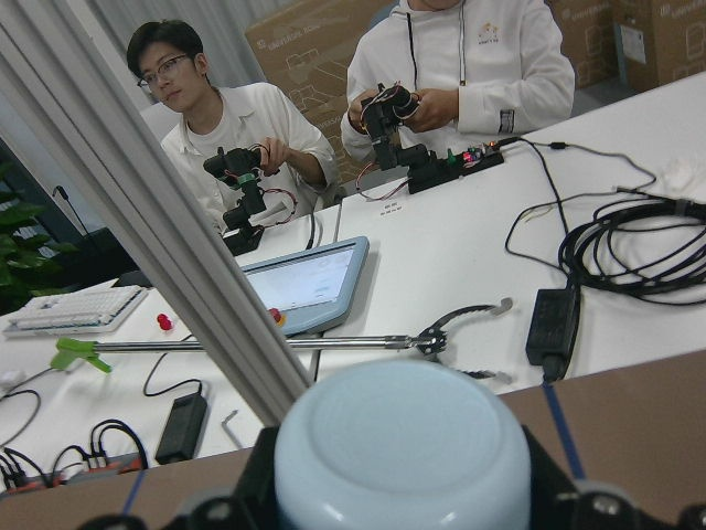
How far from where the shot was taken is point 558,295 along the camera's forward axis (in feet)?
2.13

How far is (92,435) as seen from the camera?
75.3cm

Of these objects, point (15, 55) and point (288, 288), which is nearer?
point (15, 55)

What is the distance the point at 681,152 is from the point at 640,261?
0.27 metres

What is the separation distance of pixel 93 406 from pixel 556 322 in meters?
0.79

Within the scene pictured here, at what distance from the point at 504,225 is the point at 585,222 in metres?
0.12

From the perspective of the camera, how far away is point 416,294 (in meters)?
0.81

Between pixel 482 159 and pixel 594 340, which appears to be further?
pixel 482 159

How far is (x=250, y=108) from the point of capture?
1449mm

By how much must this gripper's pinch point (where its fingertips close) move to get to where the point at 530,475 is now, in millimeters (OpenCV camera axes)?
(30, -7, -37)

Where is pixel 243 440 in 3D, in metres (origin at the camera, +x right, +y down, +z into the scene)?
(-0.154, 0.240, 0.706)

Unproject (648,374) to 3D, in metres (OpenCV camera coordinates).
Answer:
(0.266, 0.100, 0.465)

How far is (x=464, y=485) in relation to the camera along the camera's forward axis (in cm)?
10.4

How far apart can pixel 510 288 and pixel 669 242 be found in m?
0.21

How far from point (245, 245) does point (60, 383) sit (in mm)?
460

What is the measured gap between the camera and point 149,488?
0.60 m

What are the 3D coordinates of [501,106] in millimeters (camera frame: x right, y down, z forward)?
(343, -372, 1206)

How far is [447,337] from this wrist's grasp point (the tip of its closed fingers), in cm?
56.2

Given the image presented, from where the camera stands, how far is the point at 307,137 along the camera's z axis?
1.51 metres

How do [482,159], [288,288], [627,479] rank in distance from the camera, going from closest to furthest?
1. [627,479]
2. [288,288]
3. [482,159]

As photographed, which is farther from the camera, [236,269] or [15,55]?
[236,269]

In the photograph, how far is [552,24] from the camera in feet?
4.06

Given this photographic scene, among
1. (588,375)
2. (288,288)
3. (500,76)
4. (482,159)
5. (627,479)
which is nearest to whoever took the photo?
(627,479)

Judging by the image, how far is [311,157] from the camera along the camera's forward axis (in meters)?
1.42

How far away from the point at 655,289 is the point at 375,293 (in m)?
0.40

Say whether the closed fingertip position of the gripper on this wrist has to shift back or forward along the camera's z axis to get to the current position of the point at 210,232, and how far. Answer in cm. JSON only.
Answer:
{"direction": "forward", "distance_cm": 24.3}

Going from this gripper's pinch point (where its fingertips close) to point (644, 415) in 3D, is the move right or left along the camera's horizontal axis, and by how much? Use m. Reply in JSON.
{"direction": "right", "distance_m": 0.236}
